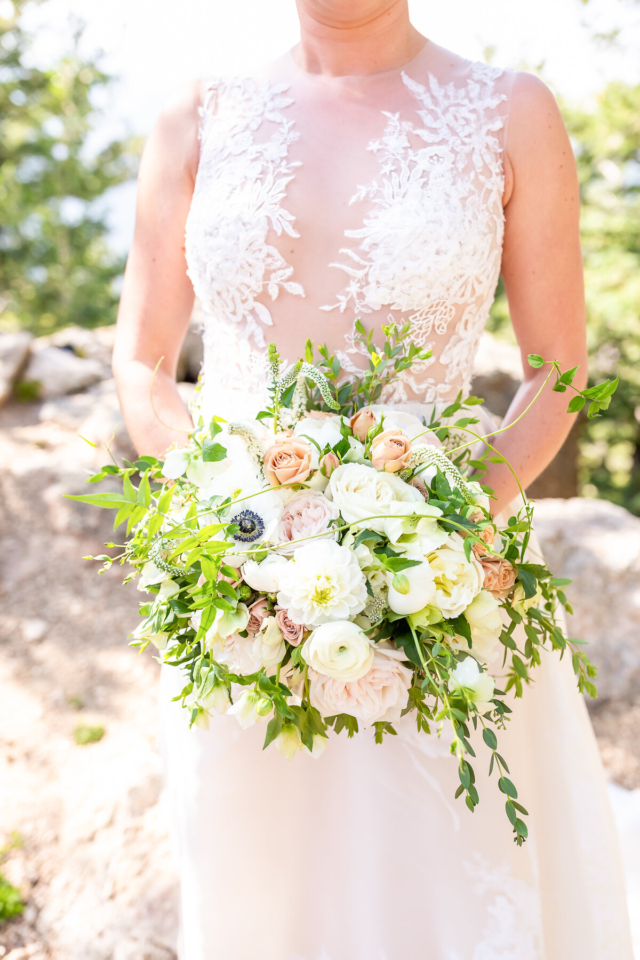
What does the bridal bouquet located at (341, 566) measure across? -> Best guess: 450 millimetres.
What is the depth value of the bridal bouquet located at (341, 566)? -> 710 millimetres.
